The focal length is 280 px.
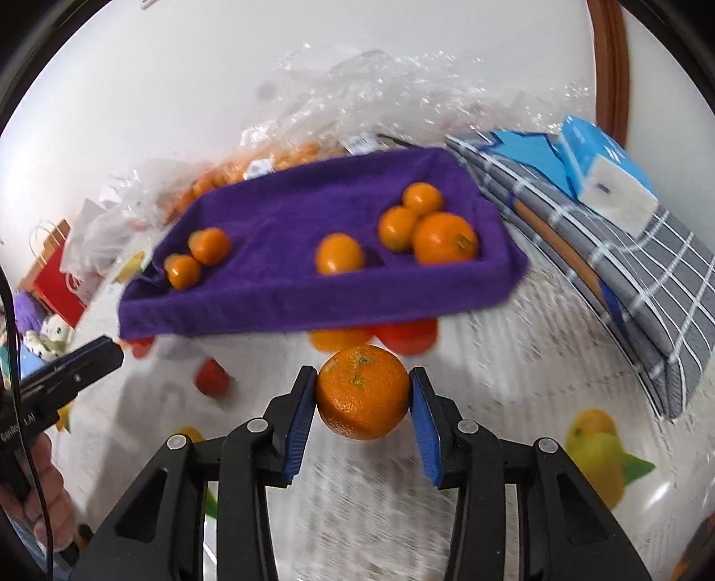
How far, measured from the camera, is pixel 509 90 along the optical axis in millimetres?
310

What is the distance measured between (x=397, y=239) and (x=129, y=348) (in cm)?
27.8

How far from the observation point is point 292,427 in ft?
0.26

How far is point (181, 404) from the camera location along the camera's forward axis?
0.16m

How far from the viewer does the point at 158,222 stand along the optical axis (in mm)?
338

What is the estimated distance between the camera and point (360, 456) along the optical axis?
123 mm

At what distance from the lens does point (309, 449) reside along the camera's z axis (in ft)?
0.43

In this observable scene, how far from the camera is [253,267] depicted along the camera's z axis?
0.23 metres

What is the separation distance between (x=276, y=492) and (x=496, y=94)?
1.767ft

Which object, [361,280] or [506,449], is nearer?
[506,449]

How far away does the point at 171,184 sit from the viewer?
1.096 ft

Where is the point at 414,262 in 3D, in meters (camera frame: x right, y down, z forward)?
(0.037, -0.030, 0.191)

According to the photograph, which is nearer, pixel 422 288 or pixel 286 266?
pixel 422 288

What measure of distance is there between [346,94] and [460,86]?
0.17 metres

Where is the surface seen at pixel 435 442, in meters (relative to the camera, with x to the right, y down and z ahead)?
(0.022, 0.042, 0.074)

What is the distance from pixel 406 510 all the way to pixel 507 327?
0.393 ft

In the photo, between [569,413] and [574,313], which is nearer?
[569,413]

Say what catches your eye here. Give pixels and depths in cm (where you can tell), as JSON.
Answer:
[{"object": "purple towel-lined tray", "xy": [313, 304], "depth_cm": 16.4}, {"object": "grey checked cloth", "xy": [625, 264]}, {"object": "round orange", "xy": [363, 396], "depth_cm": 9.8}, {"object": "red paper bag", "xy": [58, 277]}]
